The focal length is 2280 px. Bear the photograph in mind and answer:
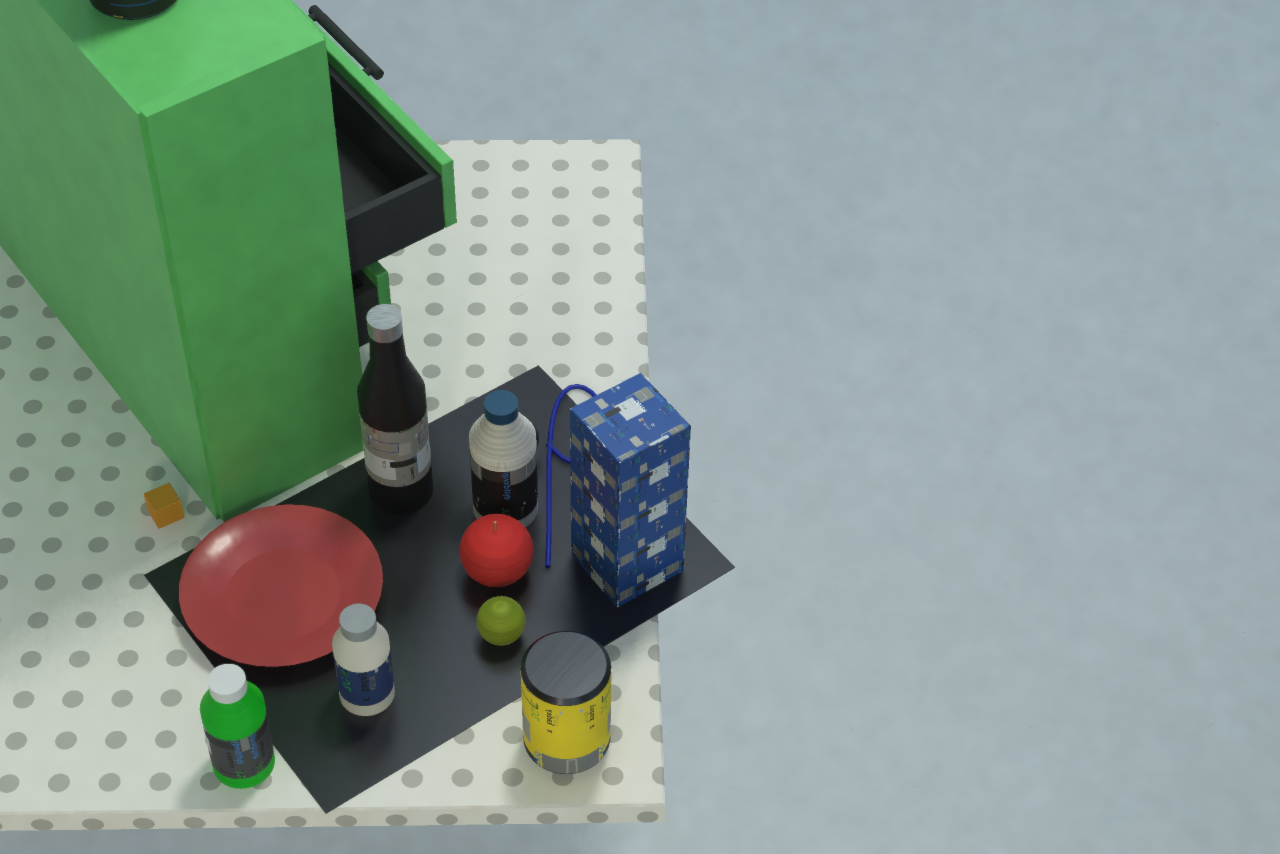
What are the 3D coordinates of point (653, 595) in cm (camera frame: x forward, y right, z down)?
(203.8, 1.2, 15.1)

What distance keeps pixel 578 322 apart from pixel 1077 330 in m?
1.341

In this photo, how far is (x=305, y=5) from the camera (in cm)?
386.4

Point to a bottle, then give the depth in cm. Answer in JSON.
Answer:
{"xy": [236, 728], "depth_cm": 183.7}

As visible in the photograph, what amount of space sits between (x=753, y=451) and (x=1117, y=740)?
65.8cm

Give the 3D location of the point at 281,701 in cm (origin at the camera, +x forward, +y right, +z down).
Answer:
(195.7, -30.8, 23.6)

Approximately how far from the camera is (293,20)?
1.795 metres

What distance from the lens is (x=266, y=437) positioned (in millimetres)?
2045

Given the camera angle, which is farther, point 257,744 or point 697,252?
point 697,252

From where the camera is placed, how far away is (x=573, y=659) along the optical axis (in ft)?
6.098

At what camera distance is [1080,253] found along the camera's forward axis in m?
3.503

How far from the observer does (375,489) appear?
2.079 metres

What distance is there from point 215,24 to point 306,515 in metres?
0.486

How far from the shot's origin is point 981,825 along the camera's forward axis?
283.4 centimetres

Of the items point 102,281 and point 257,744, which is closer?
point 257,744

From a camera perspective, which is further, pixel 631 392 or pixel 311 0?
pixel 311 0

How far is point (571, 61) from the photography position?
3.780 meters

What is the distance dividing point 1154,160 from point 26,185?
2.082m
